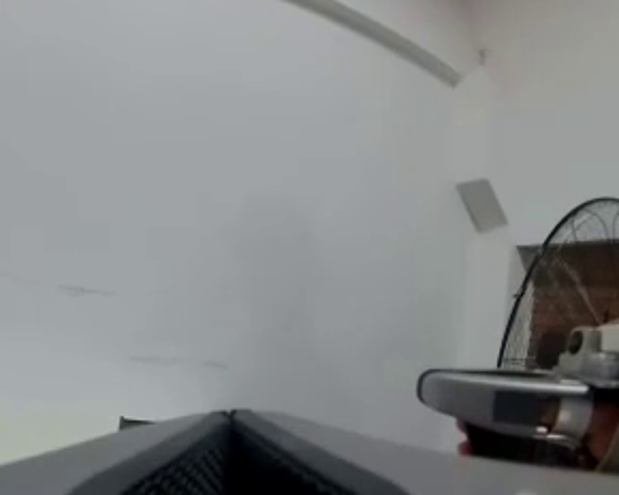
deeper of the surface at (385, 208) and the surface at (491, 274)	The surface at (491, 274)
distance camera to the surface at (410, 114)	119.6 cm
the surface at (494, 169) to the surface at (425, 269) straight line	47.4 cm
the surface at (425, 269) depth from viewpoint	116.8 cm
